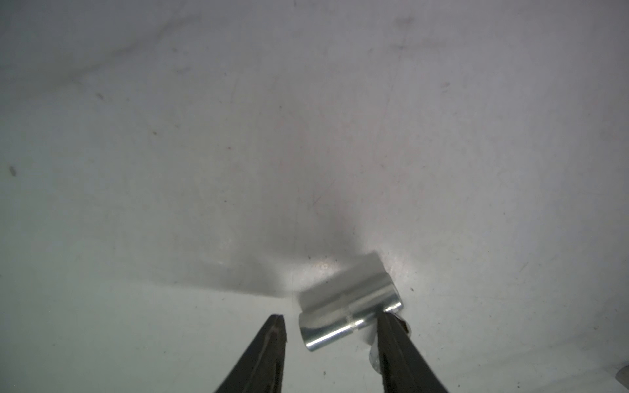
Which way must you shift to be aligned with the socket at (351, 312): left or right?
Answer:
That's right.
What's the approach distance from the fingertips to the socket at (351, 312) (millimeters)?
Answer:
8 mm more.
